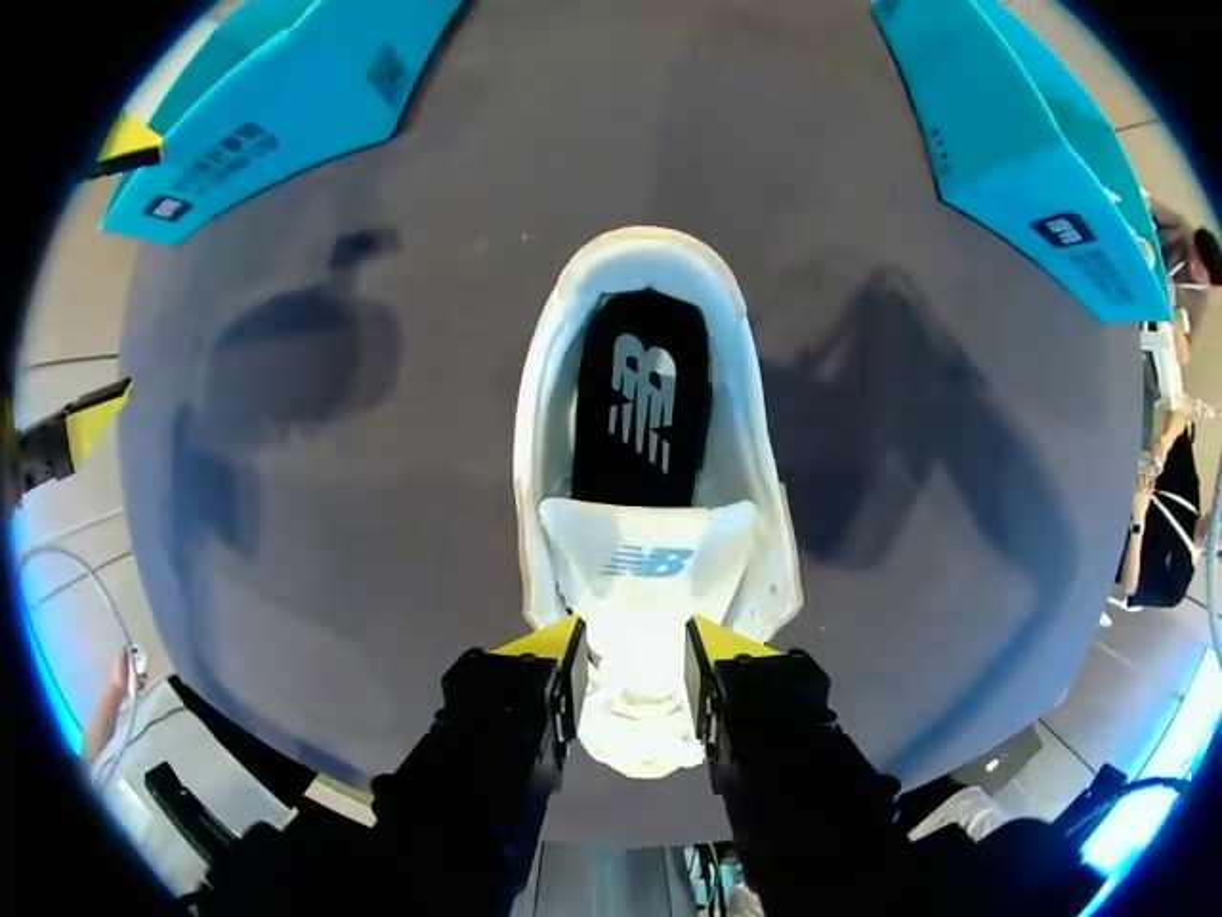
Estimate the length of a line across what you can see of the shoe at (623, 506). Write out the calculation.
True span: about 8.6 cm
Opposite edges: (518, 528), (777, 475)
Apparent span = sqrt((777 - 518)^2 + (528 - 475)^2) = 264 px
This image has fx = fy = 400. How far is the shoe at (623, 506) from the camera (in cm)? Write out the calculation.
Distance from the camera = focal length * true span / apparent span = 400 * 8.6 / 264 = 13.0 cm
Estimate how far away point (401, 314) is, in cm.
19.7
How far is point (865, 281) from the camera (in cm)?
20.5
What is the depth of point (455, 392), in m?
0.207
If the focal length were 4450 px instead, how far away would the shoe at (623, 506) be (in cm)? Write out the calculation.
Distance from the camera = focal length * true span / apparent span = 4450 * 8.6 / 264 = 145.0 cm
